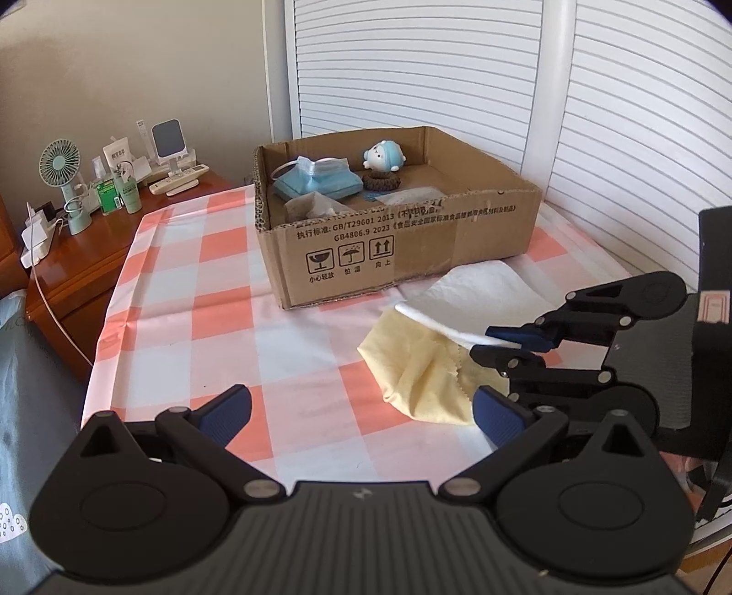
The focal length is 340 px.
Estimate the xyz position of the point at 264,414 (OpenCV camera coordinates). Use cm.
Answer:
(-6.4, 7.0, 21.0)

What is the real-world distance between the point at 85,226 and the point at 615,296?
84.1 centimetres

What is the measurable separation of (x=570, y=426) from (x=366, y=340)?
170 mm

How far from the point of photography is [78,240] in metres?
0.500

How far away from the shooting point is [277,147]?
0.401m

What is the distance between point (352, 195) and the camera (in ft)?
1.282

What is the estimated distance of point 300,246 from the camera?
237 millimetres

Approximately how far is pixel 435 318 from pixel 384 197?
0.162 m

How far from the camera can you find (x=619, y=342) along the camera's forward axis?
0.453 ft

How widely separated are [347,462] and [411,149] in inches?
16.99

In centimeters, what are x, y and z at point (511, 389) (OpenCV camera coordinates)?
(8.3, 4.5, 17.3)

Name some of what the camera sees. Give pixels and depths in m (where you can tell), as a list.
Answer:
- small fan (62, 170)
- small plush toy (384, 155): 0.414 m
- white cloth (485, 288): 0.277 m
- box (411, 246): 0.268 m
- yellow cloth (420, 370): 0.220 m
- wooden nightstand (83, 256): 0.458 m

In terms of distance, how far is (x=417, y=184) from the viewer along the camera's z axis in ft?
1.375

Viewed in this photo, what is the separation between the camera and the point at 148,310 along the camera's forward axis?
275mm

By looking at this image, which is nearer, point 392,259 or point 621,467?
point 621,467

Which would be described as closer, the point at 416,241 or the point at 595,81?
the point at 416,241

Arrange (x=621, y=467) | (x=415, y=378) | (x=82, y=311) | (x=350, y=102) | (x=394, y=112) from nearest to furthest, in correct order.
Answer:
(x=621, y=467), (x=415, y=378), (x=82, y=311), (x=394, y=112), (x=350, y=102)

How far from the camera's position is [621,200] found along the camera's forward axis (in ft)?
1.182
